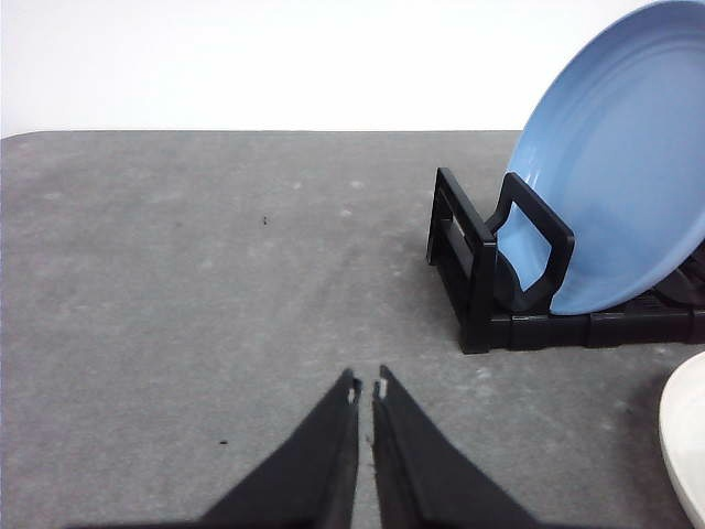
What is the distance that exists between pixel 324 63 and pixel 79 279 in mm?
439

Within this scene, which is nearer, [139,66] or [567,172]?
[567,172]

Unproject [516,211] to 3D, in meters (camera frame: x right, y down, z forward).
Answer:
(0.117, -0.041, 0.393)

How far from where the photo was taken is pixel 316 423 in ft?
0.310

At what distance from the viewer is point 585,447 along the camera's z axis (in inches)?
10.11

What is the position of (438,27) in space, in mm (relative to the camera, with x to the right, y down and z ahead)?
(95, -311, 661)

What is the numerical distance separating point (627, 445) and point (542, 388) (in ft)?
0.166

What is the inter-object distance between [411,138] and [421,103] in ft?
0.188

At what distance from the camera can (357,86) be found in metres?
0.692

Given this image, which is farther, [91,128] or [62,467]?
[91,128]

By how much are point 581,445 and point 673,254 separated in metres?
0.106

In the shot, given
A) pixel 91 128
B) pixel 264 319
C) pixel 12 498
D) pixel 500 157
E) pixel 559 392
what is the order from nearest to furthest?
1. pixel 12 498
2. pixel 559 392
3. pixel 264 319
4. pixel 500 157
5. pixel 91 128

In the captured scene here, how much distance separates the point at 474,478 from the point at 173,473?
0.202 meters

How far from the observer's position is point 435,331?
33.4 cm

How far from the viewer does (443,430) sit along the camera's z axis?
26.3cm

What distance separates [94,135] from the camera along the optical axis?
2.190 ft

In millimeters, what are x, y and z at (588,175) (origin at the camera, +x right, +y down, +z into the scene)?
(157, -62, 355)

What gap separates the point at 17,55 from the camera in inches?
25.23

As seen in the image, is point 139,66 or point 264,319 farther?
point 139,66

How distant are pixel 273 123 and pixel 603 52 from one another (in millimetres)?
467

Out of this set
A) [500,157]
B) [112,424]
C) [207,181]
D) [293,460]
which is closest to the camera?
[293,460]

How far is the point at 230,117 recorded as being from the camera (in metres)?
0.699

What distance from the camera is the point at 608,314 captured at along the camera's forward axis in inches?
12.37
